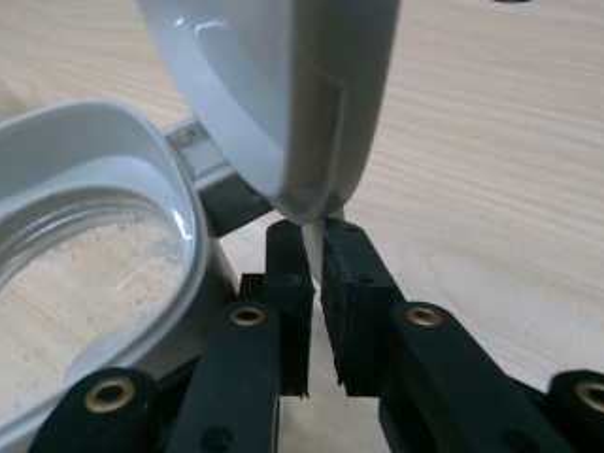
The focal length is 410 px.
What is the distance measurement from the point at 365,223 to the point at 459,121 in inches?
3.54

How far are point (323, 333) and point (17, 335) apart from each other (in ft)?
0.447

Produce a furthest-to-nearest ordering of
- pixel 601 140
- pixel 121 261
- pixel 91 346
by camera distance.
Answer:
pixel 601 140, pixel 121 261, pixel 91 346

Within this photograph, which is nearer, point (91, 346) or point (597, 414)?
point (597, 414)

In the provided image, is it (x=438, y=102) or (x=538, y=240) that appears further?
(x=438, y=102)

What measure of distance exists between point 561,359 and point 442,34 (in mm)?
226

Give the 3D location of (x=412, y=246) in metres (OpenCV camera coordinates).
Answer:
(0.049, 0.009, 0.188)

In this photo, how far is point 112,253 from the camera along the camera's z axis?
0.198 meters

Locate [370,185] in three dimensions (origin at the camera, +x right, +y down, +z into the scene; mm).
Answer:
(35, -21, 212)

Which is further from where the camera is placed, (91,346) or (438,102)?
(438,102)

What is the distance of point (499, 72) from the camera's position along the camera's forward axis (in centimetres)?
25.8

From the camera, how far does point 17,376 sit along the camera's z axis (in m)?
0.163

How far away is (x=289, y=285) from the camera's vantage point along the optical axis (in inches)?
3.03

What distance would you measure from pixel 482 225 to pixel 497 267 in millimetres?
22

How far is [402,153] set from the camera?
0.223 metres

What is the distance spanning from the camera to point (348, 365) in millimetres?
79

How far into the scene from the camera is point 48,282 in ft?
0.624

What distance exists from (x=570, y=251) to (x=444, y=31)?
0.185 m

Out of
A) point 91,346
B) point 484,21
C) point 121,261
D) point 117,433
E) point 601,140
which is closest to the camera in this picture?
point 117,433

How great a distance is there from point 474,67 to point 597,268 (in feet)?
0.486

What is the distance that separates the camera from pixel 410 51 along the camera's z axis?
0.280 metres

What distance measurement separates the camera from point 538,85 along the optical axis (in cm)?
24.8

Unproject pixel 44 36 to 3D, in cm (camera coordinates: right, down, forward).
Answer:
(-23.1, -17.0, 35.0)
